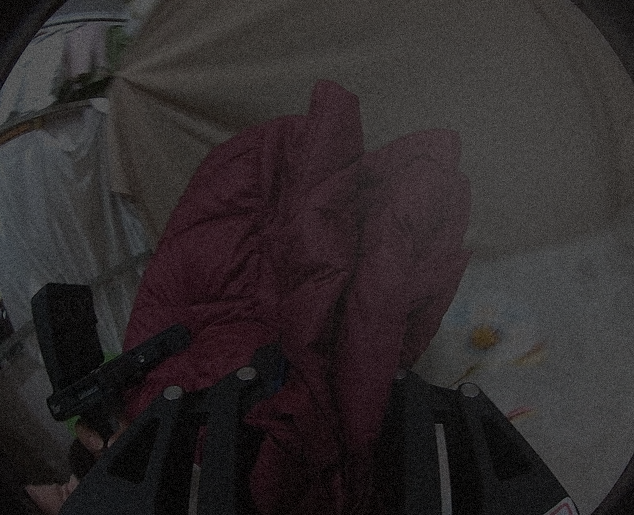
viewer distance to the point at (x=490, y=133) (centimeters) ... 27.5
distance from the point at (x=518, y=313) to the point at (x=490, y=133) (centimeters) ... 28.2
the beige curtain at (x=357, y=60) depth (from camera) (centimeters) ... 27.8
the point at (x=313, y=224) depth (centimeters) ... 9.4
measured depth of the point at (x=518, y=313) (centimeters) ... 25.7
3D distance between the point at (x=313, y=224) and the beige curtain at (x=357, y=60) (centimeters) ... 36.2
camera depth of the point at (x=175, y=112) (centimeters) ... 44.2
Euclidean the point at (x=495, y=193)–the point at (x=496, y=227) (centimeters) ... 7.1
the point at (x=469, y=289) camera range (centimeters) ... 34.7
